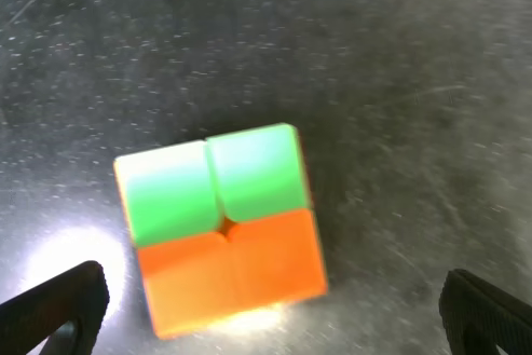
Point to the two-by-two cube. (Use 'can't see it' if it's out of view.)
<223, 226>
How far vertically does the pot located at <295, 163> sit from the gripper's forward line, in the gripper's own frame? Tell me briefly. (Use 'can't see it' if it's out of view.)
can't see it
